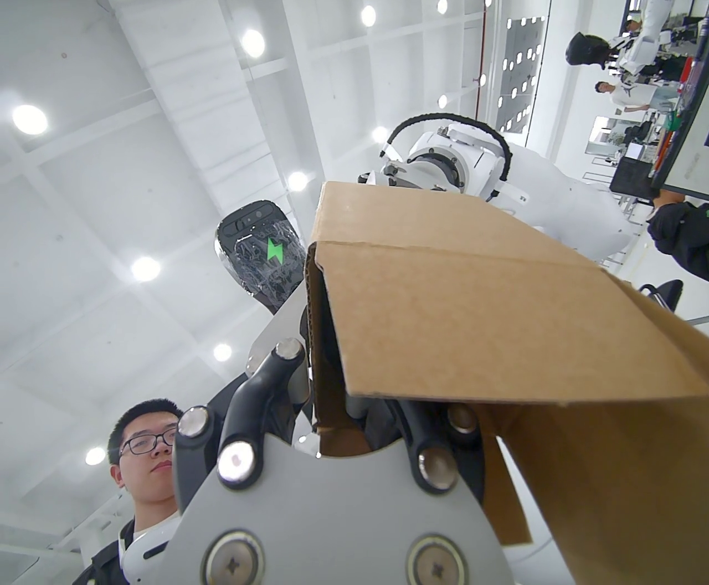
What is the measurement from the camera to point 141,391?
4.02 meters

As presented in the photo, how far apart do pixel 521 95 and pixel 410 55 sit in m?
2.86

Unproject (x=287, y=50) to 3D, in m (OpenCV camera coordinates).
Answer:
(-0.706, -3.162, 3.400)

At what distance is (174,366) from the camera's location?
408.7cm

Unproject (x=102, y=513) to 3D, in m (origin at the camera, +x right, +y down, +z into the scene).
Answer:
(-4.232, 4.033, 4.358)

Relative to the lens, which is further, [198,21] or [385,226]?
[198,21]

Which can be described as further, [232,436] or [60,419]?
[60,419]

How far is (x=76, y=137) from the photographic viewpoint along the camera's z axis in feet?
10.09

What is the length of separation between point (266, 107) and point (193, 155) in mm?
1207

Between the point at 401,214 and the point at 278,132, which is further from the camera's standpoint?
the point at 278,132

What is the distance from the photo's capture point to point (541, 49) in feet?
14.22

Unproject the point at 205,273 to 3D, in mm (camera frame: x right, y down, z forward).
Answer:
(-1978, -186, 3865)

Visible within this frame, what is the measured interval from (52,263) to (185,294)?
1.68 meters

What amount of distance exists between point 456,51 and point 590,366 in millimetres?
6382

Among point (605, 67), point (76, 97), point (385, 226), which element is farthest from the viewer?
point (76, 97)

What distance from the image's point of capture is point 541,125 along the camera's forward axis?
16.297 ft

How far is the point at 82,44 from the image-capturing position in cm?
278.3

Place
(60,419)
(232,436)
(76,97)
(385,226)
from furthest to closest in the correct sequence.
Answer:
(60,419)
(76,97)
(385,226)
(232,436)

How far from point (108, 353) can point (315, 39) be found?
17.314 ft

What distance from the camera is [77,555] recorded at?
4.28 m

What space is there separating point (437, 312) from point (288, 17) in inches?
186.23

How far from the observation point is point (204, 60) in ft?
10.77

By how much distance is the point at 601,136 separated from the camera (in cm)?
416.3
